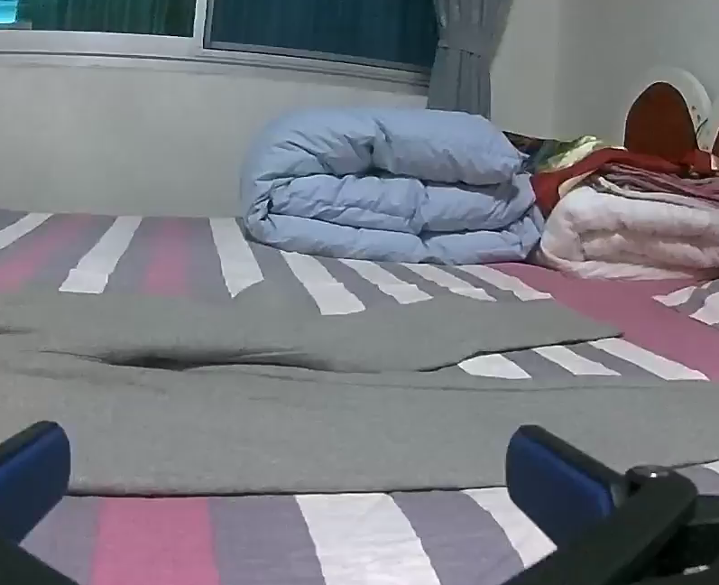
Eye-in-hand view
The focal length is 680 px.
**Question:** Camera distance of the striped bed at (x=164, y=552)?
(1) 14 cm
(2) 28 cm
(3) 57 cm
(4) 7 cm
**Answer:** (2)

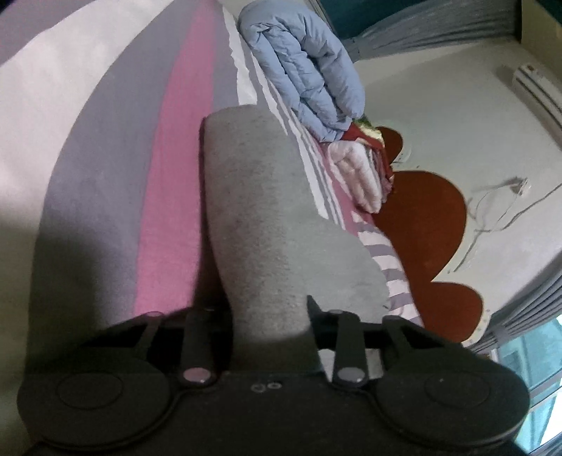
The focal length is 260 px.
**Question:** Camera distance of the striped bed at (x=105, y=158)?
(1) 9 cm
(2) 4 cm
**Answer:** (1)

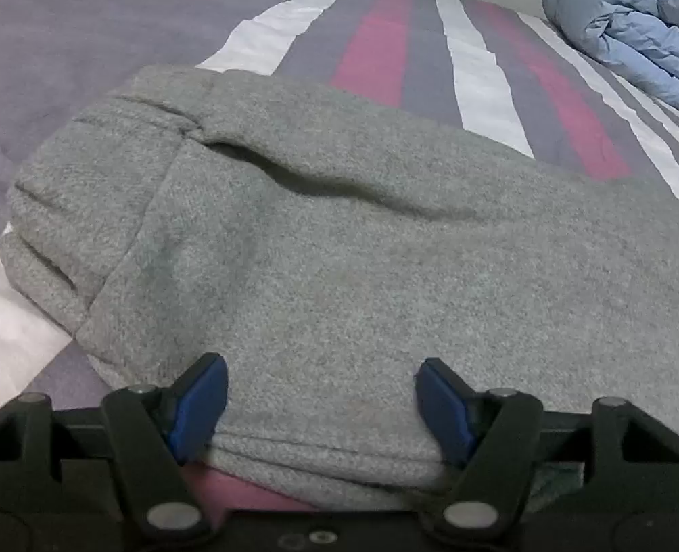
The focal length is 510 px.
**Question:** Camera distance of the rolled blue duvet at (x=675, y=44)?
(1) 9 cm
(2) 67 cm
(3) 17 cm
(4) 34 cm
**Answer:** (2)

